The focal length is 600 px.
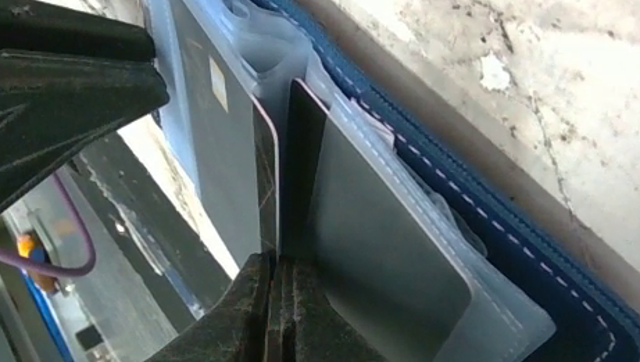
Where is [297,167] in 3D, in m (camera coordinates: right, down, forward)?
(-0.005, -0.003, 0.135)

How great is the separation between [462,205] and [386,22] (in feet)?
0.116

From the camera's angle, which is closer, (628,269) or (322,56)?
(628,269)

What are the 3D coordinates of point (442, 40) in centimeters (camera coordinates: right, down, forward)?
(2.0, -2.3, 9.9)

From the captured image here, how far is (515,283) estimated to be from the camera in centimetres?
9.9

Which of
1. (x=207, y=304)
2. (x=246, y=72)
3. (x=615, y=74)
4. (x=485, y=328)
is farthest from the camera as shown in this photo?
(x=207, y=304)

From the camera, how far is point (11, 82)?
0.145 m

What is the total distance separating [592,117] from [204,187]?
130 mm

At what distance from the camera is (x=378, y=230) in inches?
4.67

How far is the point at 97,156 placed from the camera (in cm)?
34.5

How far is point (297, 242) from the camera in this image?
149 mm

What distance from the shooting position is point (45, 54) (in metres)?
0.154

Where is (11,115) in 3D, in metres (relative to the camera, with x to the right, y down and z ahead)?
(-0.079, -0.017, 0.153)

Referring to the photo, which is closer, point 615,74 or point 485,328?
point 615,74

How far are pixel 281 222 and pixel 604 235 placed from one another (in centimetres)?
7.5

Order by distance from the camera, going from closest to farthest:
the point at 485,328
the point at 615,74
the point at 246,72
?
the point at 615,74 < the point at 485,328 < the point at 246,72

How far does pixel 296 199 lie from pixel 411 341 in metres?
0.042

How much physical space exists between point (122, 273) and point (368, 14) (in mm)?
368

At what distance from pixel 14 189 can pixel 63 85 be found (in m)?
0.041

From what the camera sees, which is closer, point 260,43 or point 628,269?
point 628,269

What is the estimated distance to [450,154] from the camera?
10.3 centimetres

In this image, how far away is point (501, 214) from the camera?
97mm

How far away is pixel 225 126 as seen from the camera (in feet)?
0.495
